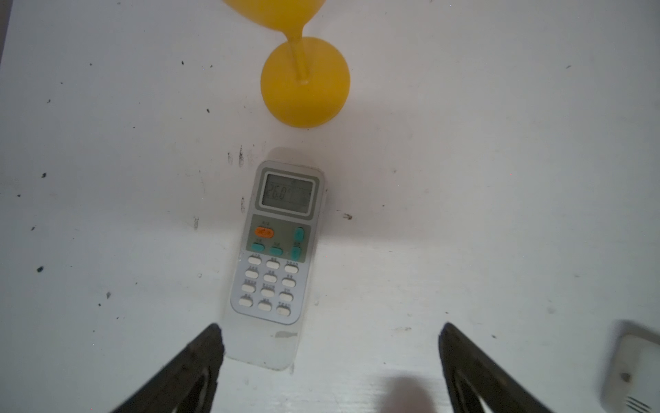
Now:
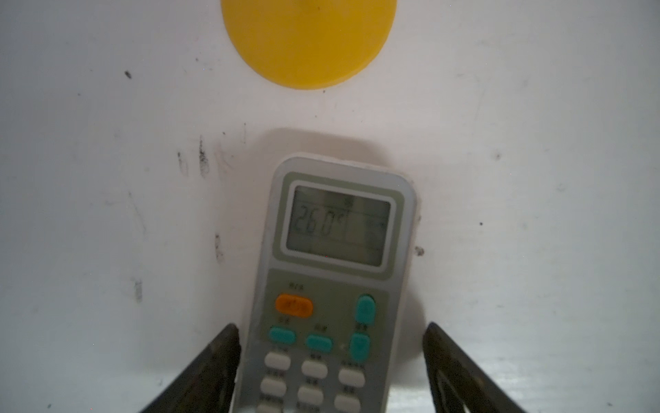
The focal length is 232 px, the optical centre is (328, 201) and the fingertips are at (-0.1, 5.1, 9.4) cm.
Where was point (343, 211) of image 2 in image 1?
[290, 186]
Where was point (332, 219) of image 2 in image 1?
[285, 191]
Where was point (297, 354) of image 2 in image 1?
[264, 257]
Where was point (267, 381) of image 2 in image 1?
[248, 271]
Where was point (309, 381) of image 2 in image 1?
[270, 271]
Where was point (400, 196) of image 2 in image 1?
[317, 179]
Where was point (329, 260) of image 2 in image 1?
[283, 211]
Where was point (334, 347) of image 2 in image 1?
[283, 253]
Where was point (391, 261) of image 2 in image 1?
[312, 210]
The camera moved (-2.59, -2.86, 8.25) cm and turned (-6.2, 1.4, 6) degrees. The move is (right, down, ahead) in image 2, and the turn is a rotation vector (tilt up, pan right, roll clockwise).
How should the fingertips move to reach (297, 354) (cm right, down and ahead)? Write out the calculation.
Match in image 1: (264, 257)
Lens distortion: small
Without the rotation = (264, 257) rotated by (6.2, -1.4, -6) degrees = (264, 238)
Shift in y = 238 - 354 = -116 px
Pixels from centre = 238 - 201 = 37 px
Depth = (focal length × move down - pixels from centre × move ahead) / shift = (232 × (-2.86) - 37 × 8.25) / (-116) = (-663.52 - 305.25) / (-116) = -968.77 / (-116) = 8.4 cm
Right of the camera ≈ -1.1 cm
Down from the camera ≈ 5.2 cm
Offset = (right, down, depth) - fingertips = (-1.1, 5.2, 8.4) - (-0.1, 5.1, 9.4) = (-1.0, 0.1, -1.0) cm
Would closing now pinch that exact spot? yes
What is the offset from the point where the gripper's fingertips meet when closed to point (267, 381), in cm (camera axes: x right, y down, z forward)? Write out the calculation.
Match in image 1: (248, 271)
Lens distortion: small
Without the rotation = (248, 271) rotated by (6.2, -1.4, -6) degrees = (250, 253)
Shift in y = 253 - 381 = -128 px
Pixels from centre = 253 - 201 = 52 px
Depth = (focal length × move down - pixels from centre × move ahead) / shift = (232 × (-2.86) - 52 × 8.25) / (-128) = (-663.52 - 429) / (-128) = -1092.52 / (-128) = 8.5 cm
Right of the camera ≈ -2.3 cm
Down from the camera ≈ 6.2 cm
Offset = (right, down, depth) - fingertips = (-2.3, 6.2, 8.5) - (-0.1, 5.1, 9.4) = (-2.2, 1.1, -0.9) cm
Would closing now pinch that exact spot? maybe
